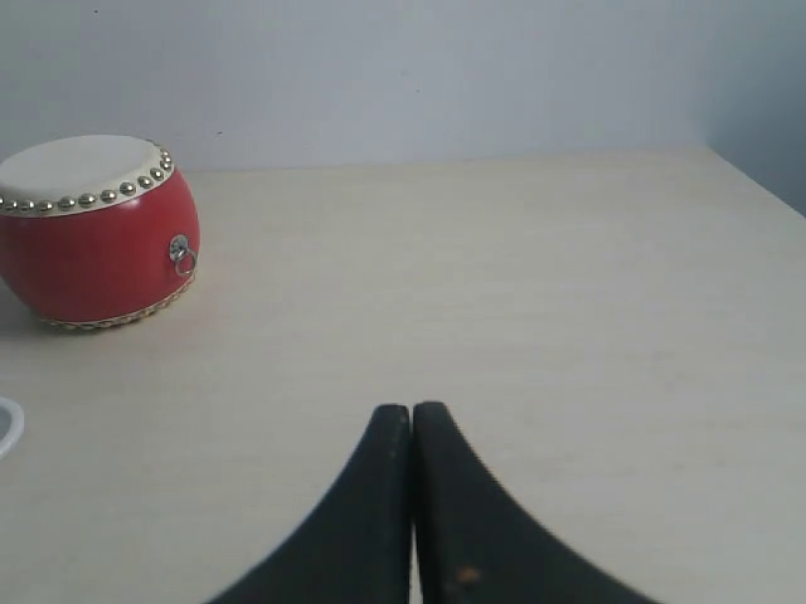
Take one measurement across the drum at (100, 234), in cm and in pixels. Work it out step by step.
Physical size ~ 14.4 cm
Opposite edges: (100, 135), (100, 329)
Size in the image = 329 - 135 = 194 px
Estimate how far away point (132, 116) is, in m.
0.641
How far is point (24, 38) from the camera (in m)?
0.590
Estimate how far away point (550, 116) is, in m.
0.675
